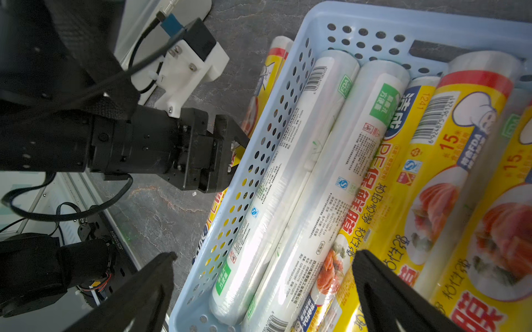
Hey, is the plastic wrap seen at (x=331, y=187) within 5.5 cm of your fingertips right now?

Nope

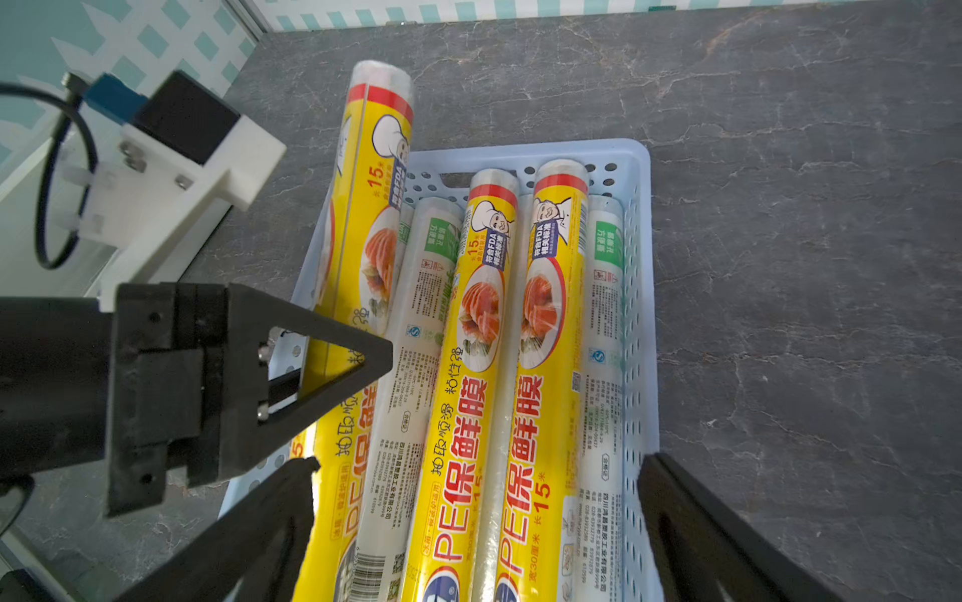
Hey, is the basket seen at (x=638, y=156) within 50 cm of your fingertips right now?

Yep

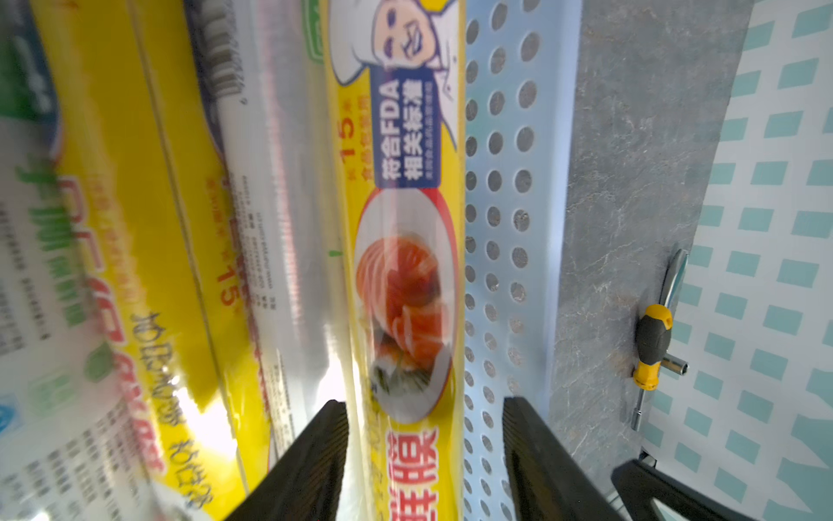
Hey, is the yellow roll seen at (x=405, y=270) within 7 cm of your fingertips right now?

Yep

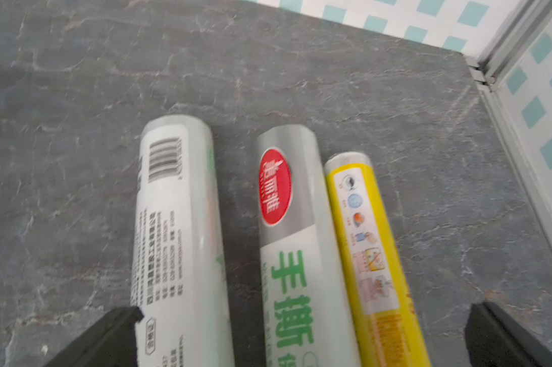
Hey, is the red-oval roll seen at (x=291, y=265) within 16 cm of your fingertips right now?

Yep

